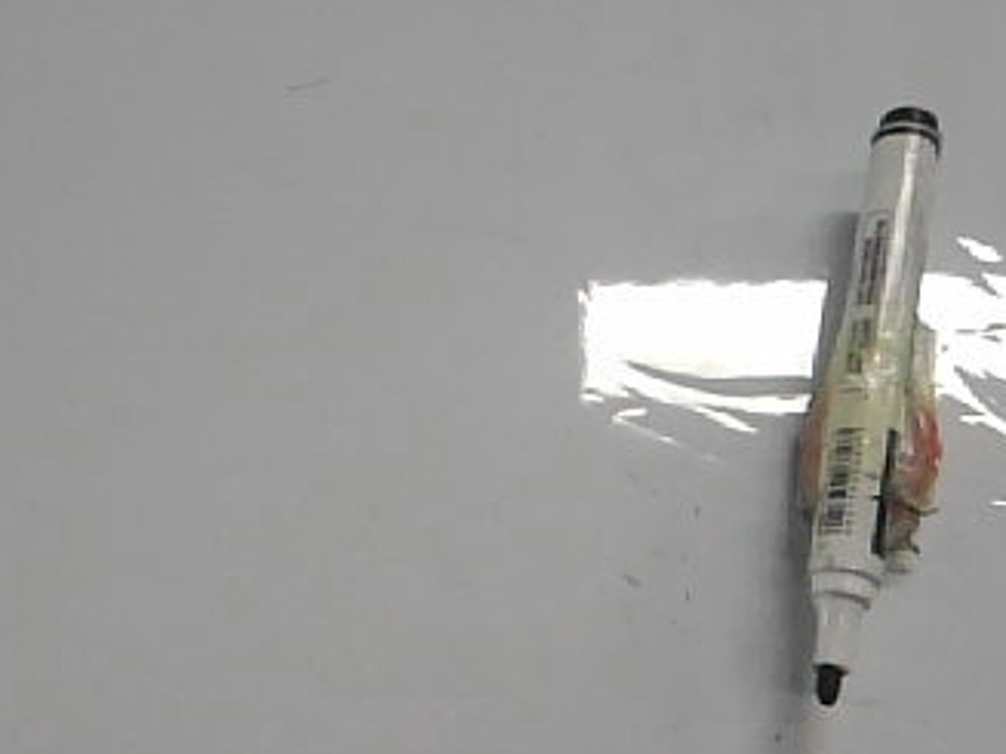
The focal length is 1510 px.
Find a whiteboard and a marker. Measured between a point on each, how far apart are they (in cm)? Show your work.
Whiteboard: pixel (167, 327), depth ≈ 34.7 cm
Marker: pixel (862, 515), depth ≈ 30.4 cm
Offset in the image plane ≈ 15.5 cm
Depth offset = 34.7 − 30.4 = 4.3 cm
Distance = √(offset in the image plane² + depth offset²) = √(15.5² + 4.3²) = 16.1 cm
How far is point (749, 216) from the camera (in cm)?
35.9
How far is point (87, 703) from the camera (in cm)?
31.4
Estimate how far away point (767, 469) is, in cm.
33.5
